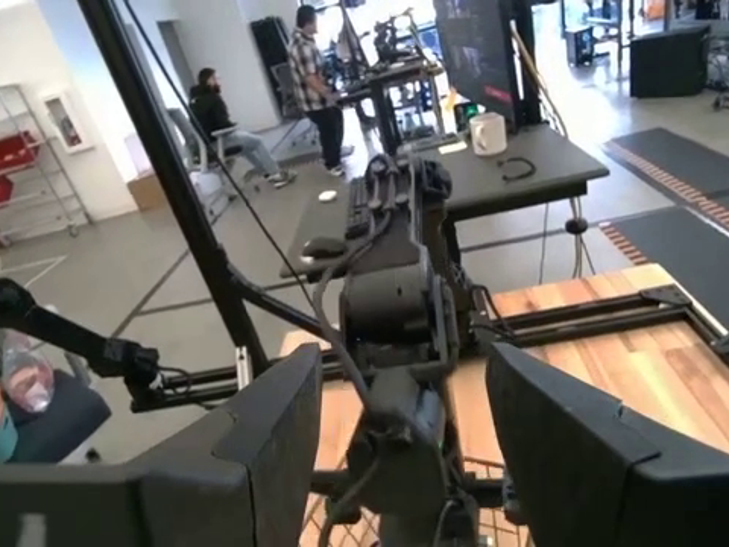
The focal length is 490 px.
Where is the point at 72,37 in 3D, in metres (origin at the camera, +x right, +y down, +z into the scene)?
(-2.964, -2.396, 5.013)

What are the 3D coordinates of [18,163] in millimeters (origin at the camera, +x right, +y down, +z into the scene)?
(-3590, -1145, 5123)

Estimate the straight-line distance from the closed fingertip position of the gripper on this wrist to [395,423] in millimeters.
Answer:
198

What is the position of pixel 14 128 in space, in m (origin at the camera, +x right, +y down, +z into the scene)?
(-3.601, -1.493, 5.074)

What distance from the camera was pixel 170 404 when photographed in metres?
0.952

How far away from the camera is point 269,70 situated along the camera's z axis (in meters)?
5.868

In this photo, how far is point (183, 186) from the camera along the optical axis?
28.49 inches

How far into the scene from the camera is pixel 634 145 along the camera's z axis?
12.906 feet

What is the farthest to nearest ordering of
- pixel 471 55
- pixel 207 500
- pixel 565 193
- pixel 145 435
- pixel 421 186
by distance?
pixel 145 435
pixel 471 55
pixel 565 193
pixel 421 186
pixel 207 500

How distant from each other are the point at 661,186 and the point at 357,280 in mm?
3464

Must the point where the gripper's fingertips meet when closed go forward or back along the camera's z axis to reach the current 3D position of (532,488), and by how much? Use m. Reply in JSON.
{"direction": "back", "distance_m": 0.024}

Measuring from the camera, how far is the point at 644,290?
0.867 metres

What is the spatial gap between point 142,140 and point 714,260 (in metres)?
2.577

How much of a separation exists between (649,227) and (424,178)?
2723 mm

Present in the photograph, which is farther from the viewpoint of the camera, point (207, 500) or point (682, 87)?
point (682, 87)

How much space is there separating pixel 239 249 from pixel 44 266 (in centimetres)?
237.9

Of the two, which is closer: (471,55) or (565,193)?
(565,193)

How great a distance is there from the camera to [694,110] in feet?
14.054

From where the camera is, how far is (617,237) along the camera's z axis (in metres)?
2.761

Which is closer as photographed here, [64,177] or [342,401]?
[342,401]

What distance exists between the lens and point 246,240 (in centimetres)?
409.0

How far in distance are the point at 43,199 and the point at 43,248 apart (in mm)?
546

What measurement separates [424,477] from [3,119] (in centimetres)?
623.6

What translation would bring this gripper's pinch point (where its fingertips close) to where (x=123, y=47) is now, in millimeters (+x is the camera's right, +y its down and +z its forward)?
(-323, -312, 534)

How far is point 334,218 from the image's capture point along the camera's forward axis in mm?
1408

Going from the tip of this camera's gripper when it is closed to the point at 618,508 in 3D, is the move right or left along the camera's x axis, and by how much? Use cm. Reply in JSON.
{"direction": "right", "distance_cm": 2.2}

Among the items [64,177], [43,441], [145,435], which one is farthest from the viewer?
[64,177]
